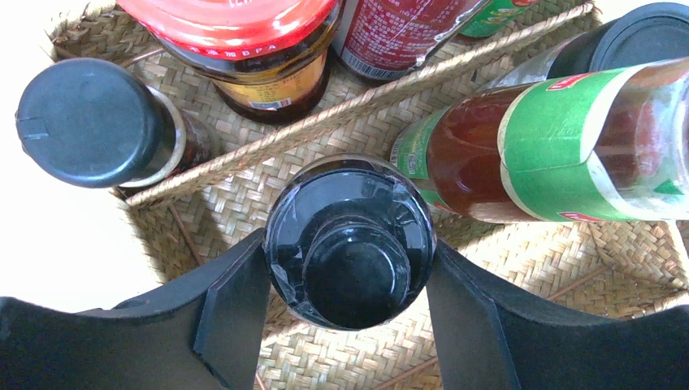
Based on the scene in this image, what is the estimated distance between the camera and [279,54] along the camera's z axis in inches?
4.07

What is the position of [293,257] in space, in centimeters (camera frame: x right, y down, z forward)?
(-1.8, 1.8, 10.9)

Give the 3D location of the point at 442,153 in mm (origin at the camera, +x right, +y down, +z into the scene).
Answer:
(35, -17, 134)

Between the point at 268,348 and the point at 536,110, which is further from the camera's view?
the point at 268,348

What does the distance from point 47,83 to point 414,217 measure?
121mm

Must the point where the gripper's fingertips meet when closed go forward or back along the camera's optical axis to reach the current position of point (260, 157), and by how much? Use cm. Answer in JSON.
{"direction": "forward", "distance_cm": 4.5}

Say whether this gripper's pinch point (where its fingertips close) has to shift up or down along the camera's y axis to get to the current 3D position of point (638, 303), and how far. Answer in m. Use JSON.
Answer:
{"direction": "down", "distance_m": 0.043}

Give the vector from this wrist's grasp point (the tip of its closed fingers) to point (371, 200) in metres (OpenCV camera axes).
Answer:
(0.007, -0.018, -0.040)

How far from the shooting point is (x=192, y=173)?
0.157m

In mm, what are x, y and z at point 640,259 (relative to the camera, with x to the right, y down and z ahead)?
(179, 37, 213)

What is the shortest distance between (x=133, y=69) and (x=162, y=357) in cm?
19.8

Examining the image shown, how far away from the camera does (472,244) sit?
18.7cm

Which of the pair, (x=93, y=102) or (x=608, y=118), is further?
(x=93, y=102)

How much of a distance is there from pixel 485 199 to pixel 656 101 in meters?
0.056

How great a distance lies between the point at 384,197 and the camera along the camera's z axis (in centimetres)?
11.0

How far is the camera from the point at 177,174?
0.154m

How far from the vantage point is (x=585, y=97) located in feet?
0.256

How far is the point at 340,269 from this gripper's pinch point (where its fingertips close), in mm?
53

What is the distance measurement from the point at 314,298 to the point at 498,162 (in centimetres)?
6.6

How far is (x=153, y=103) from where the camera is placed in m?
0.116

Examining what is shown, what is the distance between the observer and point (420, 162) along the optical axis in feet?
0.507

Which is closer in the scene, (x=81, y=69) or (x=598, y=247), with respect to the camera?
(x=81, y=69)

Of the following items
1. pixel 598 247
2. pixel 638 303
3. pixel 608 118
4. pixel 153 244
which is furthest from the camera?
pixel 598 247

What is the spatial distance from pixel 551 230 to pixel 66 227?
0.312m

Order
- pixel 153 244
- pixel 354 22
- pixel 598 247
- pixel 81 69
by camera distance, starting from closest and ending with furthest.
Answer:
pixel 81 69
pixel 354 22
pixel 153 244
pixel 598 247

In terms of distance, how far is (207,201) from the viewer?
21.5 centimetres
